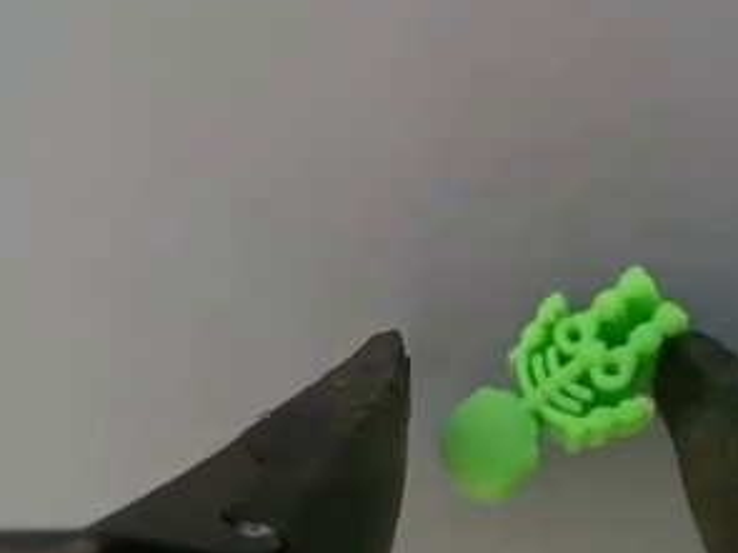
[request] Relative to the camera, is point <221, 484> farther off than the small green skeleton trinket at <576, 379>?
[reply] No.
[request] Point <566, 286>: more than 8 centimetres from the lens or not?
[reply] Yes.
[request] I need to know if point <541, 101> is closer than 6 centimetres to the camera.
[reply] No.
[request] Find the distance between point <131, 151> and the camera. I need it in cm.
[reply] 11.5 centimetres.
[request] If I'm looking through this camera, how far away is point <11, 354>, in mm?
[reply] 128 millimetres.
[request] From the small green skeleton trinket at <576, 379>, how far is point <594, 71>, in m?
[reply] 0.037 metres.
